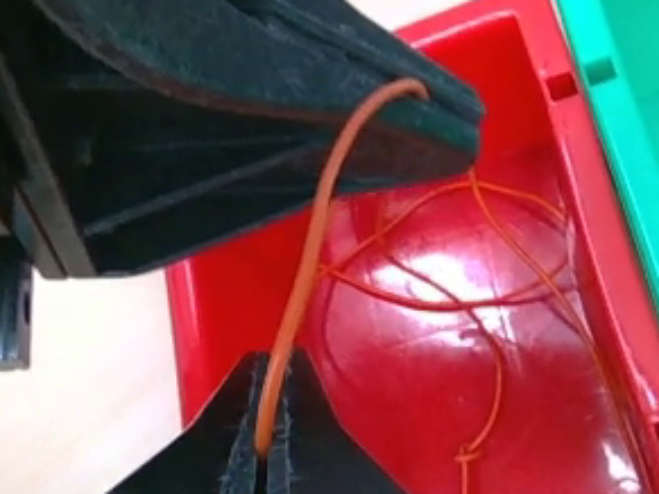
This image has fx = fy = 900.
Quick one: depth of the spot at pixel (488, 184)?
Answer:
~305 mm.
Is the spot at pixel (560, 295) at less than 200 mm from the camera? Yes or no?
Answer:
No.
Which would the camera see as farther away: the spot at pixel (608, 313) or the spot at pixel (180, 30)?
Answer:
The spot at pixel (608, 313).
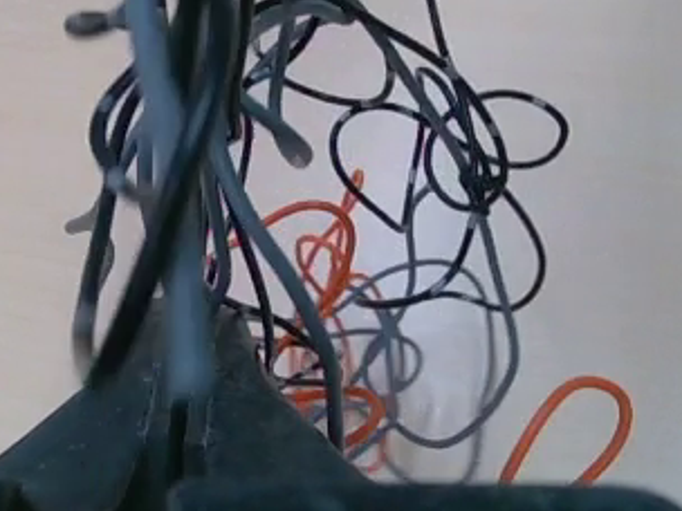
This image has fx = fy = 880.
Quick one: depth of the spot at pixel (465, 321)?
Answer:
~298 mm.
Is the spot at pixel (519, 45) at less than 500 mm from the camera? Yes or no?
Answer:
Yes.
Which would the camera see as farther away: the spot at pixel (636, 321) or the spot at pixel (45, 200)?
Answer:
The spot at pixel (45, 200).
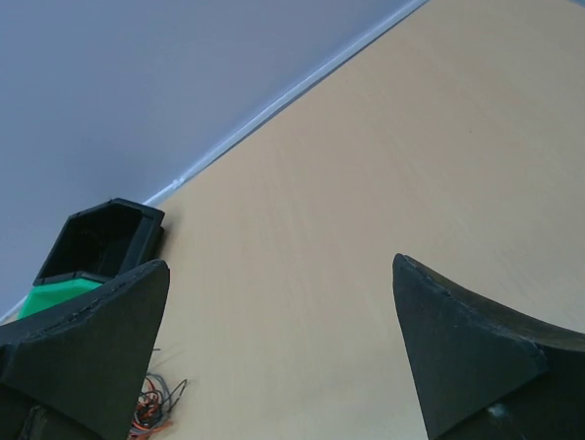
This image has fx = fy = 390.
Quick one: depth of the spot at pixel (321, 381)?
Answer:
~314 mm.
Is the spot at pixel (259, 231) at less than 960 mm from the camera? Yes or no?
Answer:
Yes.
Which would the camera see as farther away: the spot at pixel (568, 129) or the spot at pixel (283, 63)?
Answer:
The spot at pixel (283, 63).
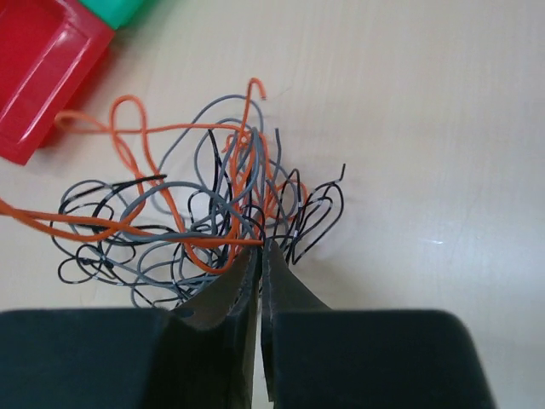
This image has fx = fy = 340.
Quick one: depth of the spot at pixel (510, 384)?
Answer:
~161 mm.
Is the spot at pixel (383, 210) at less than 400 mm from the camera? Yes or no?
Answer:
Yes.
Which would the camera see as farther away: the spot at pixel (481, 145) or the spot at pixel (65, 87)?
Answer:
The spot at pixel (65, 87).
